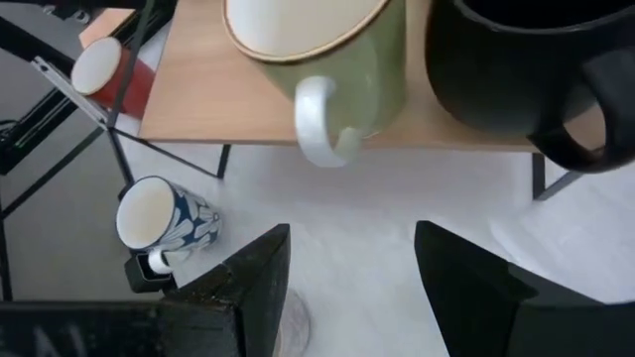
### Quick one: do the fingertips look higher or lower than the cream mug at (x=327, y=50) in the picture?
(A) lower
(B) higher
(A) lower

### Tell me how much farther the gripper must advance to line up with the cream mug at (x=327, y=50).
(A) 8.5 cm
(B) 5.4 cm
(B) 5.4 cm

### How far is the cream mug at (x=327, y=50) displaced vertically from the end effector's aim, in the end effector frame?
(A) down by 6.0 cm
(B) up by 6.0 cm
(B) up by 6.0 cm

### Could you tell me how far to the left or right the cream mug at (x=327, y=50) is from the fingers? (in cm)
Left by 0.7 cm

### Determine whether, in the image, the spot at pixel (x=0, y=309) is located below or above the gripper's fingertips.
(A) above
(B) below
(B) below

